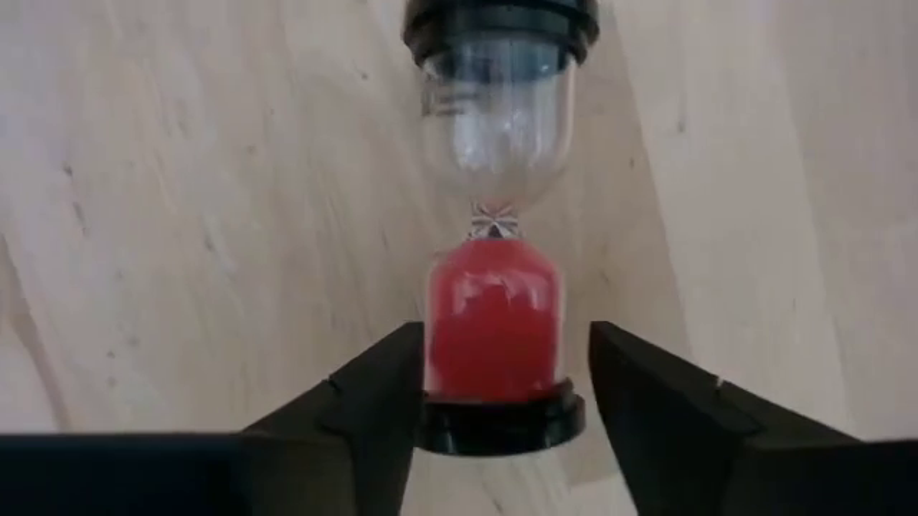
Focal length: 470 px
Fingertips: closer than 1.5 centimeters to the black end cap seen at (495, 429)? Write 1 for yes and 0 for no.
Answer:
0
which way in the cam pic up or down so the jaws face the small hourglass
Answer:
up
